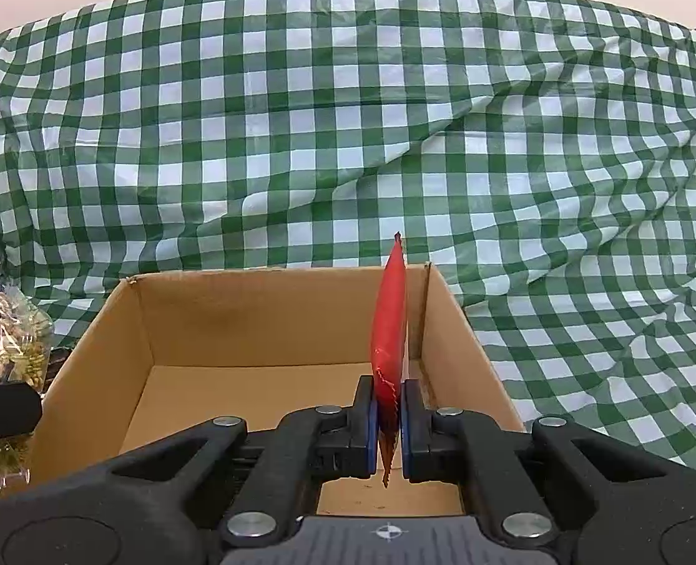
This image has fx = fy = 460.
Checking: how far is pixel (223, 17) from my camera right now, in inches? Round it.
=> I'd say 22 inches.
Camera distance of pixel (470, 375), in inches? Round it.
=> Somewhere near 12 inches.
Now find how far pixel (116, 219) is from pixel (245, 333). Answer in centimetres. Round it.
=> Just about 31 centimetres.
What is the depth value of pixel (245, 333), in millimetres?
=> Maybe 424 millimetres.
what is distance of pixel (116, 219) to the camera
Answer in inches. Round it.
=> I'd say 23 inches.
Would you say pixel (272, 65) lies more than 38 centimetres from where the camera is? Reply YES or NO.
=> YES
